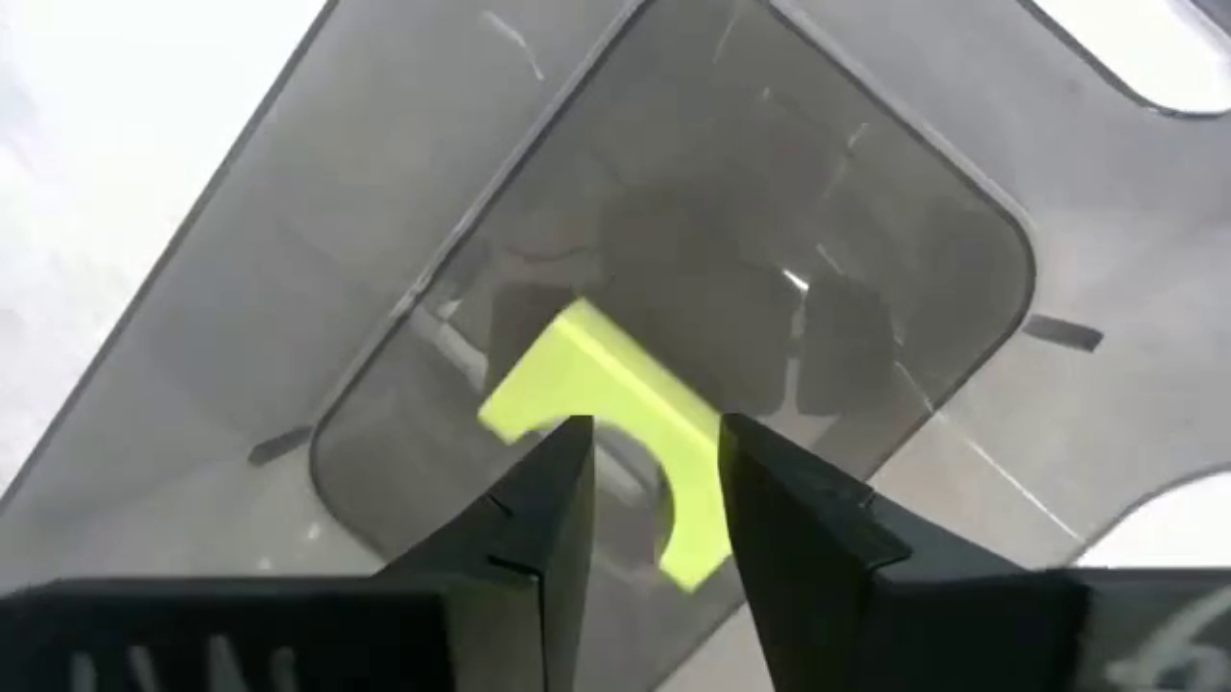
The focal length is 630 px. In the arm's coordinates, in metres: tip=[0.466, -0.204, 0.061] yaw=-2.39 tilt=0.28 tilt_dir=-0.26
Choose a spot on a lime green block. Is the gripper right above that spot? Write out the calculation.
Lime green block: pixel (585, 393)
Where the gripper would land: (678, 424)
Offset right in the image ≈ -0.019 m
Offset up in the image ≈ 0.007 m
Image right, in the arm's axes = (cos(yaw), sin(yaw)) = (cos(-2.39), sin(-2.39)) = (-0.731, -0.683)
Image up, in the arm's axes = (-sin(yaw), cos(yaw)) = (0.683, -0.731)
Move = offset right × image right + offset up × image up = -0.019 × (-0.731, -0.683) + 0.007 × (0.683, -0.731) = (0.019, 0.008) m
Target = tip + move = (0.466, -0.204) + (0.019, 0.008) = (0.485, -0.196) m
Distance to move = √(0.019² + 0.008²) = 0.021 m
Lined up (within 0.02 m)? 0.021 ≥ 0.02, so no
